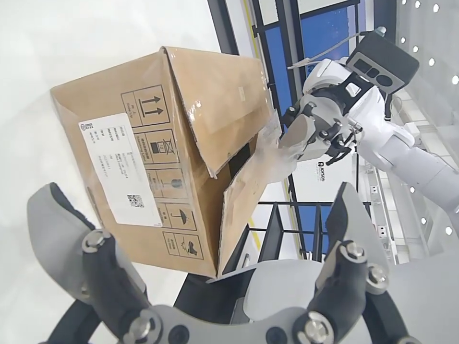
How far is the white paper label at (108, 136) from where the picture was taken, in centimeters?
Depth: 23.8 cm.
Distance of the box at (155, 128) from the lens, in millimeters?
It's 212 mm away.
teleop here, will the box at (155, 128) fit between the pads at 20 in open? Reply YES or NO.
YES
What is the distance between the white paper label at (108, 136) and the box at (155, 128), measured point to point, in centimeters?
6.4 cm or so.
